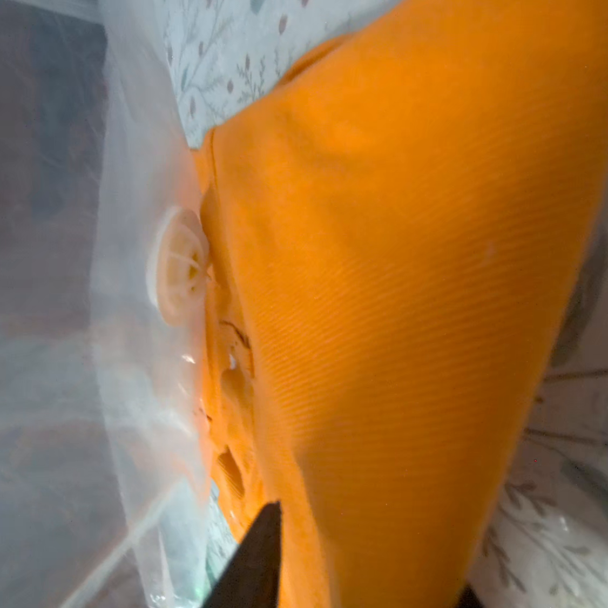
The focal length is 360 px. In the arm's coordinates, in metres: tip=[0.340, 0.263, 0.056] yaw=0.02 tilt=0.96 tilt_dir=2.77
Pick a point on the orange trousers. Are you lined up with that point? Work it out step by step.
Orange trousers: at (405, 184)
Where the gripper would land, going straight down: (453, 467)
Offset right in the image: about 0.006 m (measured parallel to the ground, though from here the point appears left of the landing spot)
Offset up in the image: about 0.081 m
Image right, in the arm's axes = (cos(yaw), sin(yaw)) = (cos(0.02), sin(0.02)) = (1.000, 0.020)
Image up, in the arm's axes = (-sin(yaw), cos(yaw)) = (-0.020, 1.000)
Move = offset right * image right + offset up * image up = 0.006 * (1.000, 0.020) + 0.081 * (-0.020, 1.000) = (0.004, 0.081) m
Goal = tip + move = (0.340, 0.263) + (0.004, 0.081) = (0.344, 0.344) m
Distance to move = sqrt(0.004^2 + 0.081^2) = 0.081 m
Lined up (within 0.02 m)? 0.081 >= 0.02, so no
